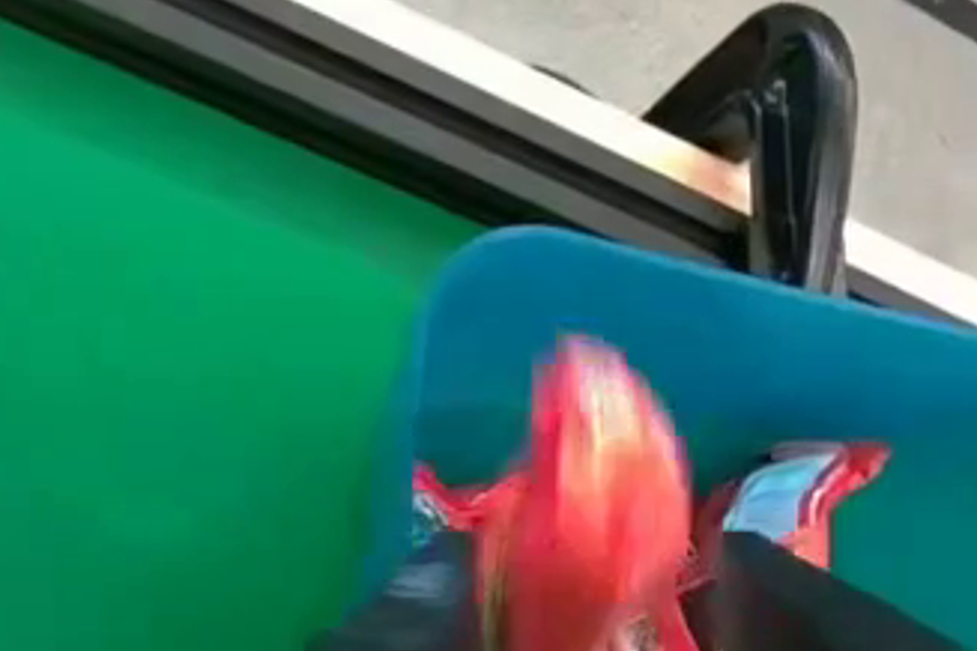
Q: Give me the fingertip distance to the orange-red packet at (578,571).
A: Roughly 0.014 m
